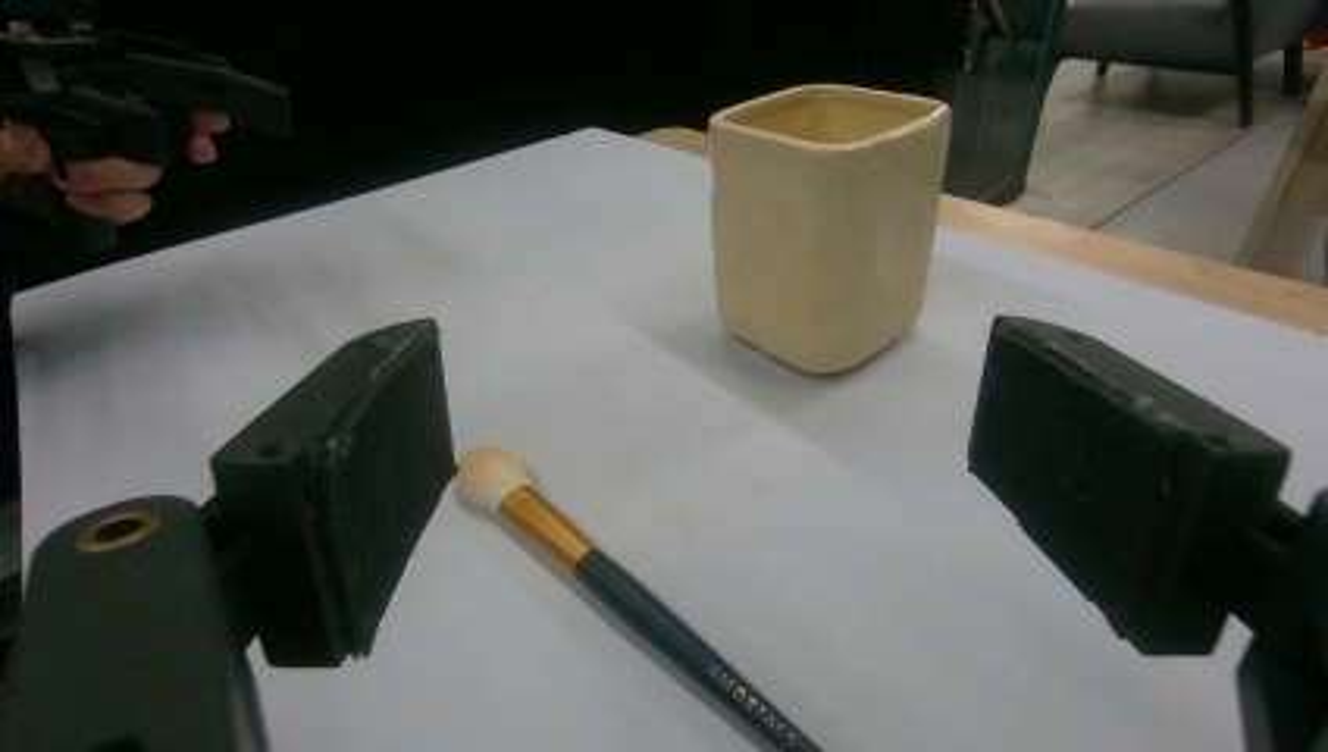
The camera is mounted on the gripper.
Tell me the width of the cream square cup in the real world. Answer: 10 centimeters
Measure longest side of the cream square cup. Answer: 14 centimeters
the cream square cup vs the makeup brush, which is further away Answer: The cream square cup
